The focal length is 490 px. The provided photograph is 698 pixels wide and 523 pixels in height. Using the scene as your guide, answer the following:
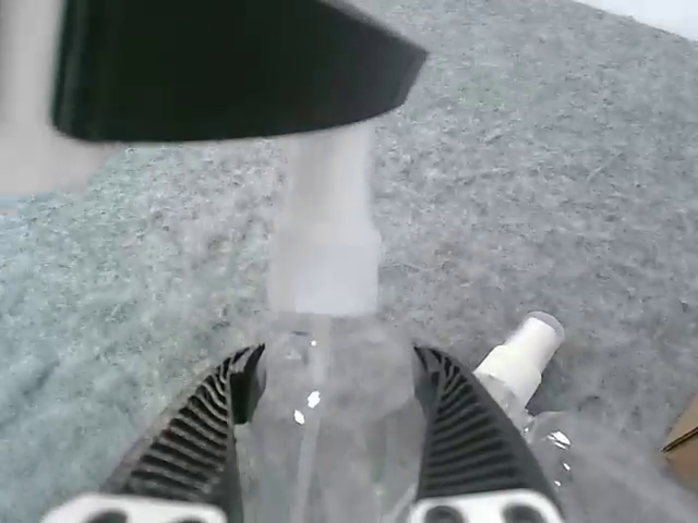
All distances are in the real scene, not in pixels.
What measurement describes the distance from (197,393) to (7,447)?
0.555 ft

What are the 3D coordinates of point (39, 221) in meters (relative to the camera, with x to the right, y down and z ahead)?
(-0.180, -0.023, 0.279)

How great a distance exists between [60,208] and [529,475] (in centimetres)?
29.2

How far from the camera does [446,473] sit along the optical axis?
3.31 inches

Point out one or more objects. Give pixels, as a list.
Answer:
- clear bottle (322, 435)

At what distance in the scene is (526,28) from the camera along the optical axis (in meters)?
0.383

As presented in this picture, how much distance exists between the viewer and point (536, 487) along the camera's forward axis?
0.261 ft

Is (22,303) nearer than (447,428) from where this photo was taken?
No

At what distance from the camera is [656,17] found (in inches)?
15.62

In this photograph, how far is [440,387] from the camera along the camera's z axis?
0.349 feet

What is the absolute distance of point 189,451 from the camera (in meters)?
0.087

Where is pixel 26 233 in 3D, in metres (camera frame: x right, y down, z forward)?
(-0.184, -0.016, 0.274)

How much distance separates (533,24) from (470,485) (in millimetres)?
395

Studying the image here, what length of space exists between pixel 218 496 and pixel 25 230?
26.0cm

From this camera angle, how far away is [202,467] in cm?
8.4

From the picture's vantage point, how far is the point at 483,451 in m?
0.088
